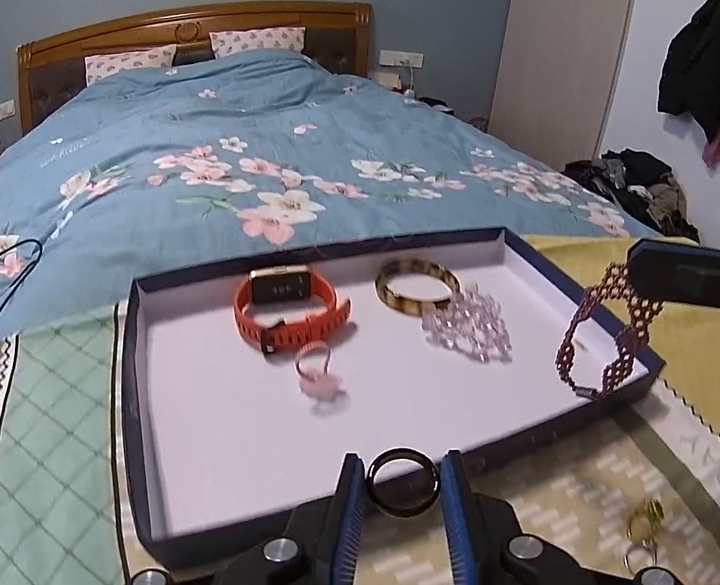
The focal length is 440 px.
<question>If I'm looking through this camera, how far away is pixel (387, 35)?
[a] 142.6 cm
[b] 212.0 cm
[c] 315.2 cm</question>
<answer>b</answer>
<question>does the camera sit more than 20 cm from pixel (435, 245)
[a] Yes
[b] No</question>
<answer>a</answer>
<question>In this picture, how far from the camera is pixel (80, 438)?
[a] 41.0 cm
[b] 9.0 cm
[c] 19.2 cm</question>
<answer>c</answer>
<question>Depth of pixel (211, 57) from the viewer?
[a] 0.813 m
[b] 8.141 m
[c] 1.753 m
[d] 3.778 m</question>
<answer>c</answer>
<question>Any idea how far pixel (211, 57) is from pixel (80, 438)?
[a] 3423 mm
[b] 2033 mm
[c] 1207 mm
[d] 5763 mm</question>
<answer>b</answer>
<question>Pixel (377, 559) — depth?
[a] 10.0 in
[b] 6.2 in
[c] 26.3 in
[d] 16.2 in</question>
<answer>b</answer>
